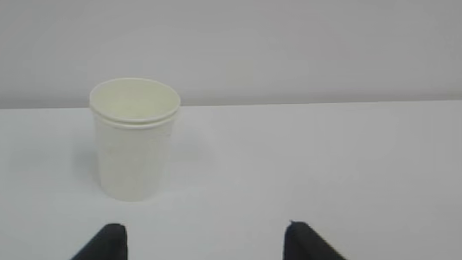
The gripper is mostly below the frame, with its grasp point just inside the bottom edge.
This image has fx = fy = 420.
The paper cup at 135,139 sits 31.6 centimeters from the camera.
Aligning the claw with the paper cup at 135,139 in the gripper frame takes 5.0 centimeters left and 3.8 centimeters down.
